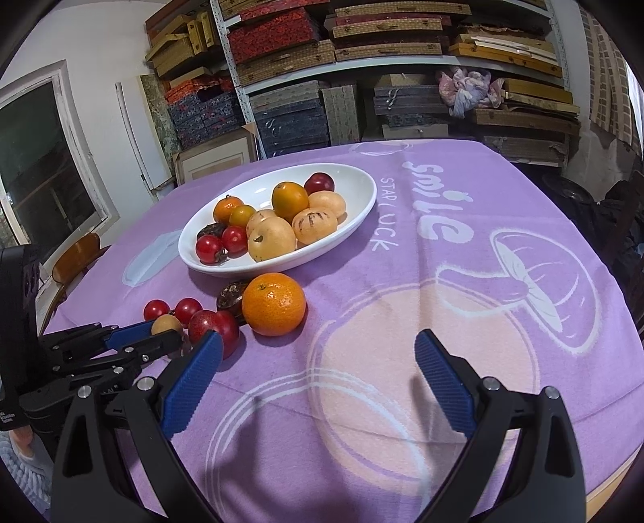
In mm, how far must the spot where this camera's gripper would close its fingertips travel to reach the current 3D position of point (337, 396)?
43

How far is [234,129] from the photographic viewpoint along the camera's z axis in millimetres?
1195

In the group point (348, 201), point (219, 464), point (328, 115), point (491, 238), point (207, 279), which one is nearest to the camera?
point (219, 464)

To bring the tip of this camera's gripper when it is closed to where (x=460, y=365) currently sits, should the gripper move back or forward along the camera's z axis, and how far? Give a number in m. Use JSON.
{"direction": "back", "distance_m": 0.052}

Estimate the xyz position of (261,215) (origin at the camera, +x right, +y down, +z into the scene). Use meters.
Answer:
(-0.060, -0.051, 0.250)

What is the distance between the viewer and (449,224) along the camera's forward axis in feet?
0.79

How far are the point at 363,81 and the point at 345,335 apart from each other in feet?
4.54

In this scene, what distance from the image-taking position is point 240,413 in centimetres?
13.8

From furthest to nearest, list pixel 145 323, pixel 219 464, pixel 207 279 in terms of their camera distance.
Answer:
pixel 207 279 → pixel 145 323 → pixel 219 464

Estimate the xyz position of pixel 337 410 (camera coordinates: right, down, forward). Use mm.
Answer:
(11, 84, 124)

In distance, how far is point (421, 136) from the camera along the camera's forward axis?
3.435 ft

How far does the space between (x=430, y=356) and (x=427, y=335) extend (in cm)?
1.1

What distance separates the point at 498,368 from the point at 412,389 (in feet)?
0.20

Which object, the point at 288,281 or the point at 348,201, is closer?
the point at 288,281

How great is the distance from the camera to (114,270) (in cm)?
36.7

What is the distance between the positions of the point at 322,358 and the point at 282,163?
0.51m

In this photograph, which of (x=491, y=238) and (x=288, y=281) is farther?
(x=491, y=238)

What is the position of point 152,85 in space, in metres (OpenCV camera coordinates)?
(-1.114, -1.211, 1.039)

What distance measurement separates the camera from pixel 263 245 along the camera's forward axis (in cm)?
21.4

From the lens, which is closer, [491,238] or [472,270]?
[472,270]

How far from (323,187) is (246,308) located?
19.1 centimetres

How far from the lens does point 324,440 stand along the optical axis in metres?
0.11

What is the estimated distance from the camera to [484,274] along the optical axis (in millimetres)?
181

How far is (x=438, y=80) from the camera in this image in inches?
35.37

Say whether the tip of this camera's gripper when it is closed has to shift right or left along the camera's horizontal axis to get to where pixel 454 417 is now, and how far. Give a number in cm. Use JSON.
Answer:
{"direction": "right", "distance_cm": 4.7}

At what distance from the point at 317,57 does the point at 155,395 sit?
134.0cm

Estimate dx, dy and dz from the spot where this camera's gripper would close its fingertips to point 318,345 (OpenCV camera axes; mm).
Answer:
(-1, 18, 31)
